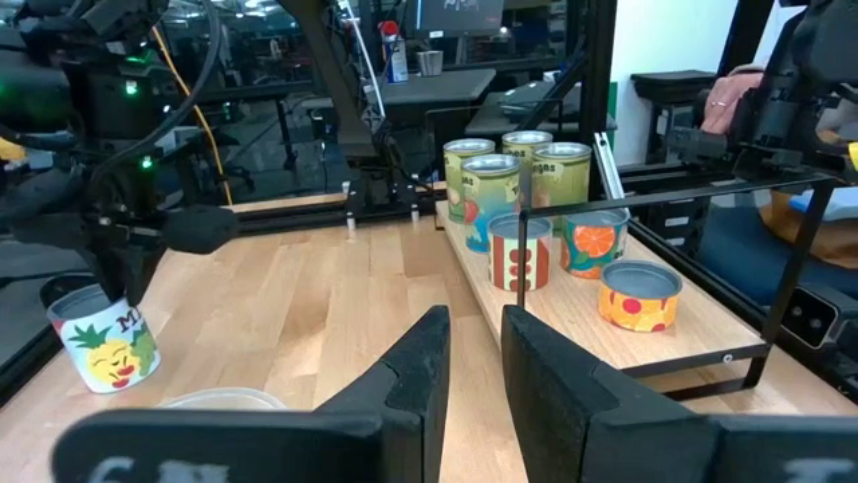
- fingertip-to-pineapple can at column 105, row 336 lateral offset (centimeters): left 30.3
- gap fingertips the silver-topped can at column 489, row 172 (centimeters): 36.4
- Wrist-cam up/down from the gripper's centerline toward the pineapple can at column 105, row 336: down
